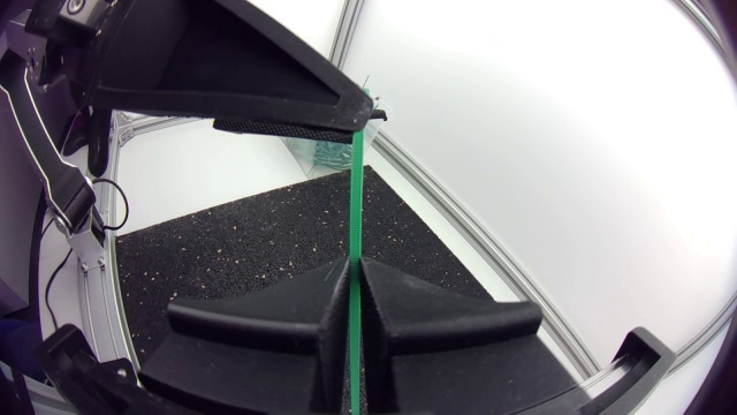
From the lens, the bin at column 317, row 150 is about 0.518 m away.
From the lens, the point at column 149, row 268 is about 0.303 m away.
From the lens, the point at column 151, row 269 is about 0.304 m away.
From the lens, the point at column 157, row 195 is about 0.410 m away.
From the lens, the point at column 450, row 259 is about 0.500 m away.
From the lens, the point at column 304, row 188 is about 0.529 m away.
